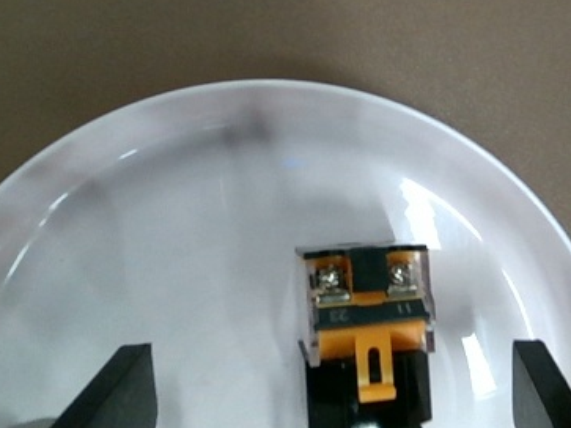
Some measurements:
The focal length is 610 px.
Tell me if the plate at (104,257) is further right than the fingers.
no
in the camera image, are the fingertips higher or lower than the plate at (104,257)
The fingertips are lower in the camera image.
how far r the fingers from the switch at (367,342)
My estimate: 3.9 centimeters.
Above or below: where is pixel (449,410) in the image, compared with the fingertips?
Pixel (449,410) appears below the fingertips in the image.
